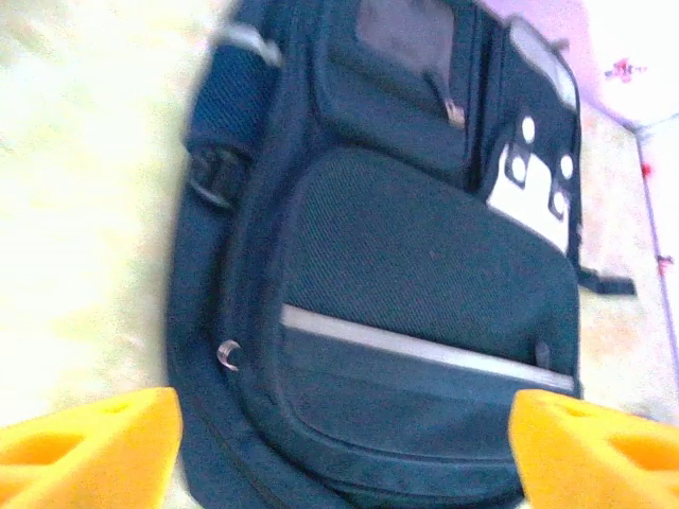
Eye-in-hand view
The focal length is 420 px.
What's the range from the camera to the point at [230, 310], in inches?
8.7in
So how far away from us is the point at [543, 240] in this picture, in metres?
0.304m
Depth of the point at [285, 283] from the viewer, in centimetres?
20.0cm
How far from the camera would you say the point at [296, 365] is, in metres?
0.199m
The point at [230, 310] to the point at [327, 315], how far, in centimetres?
5.3cm
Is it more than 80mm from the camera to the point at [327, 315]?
yes
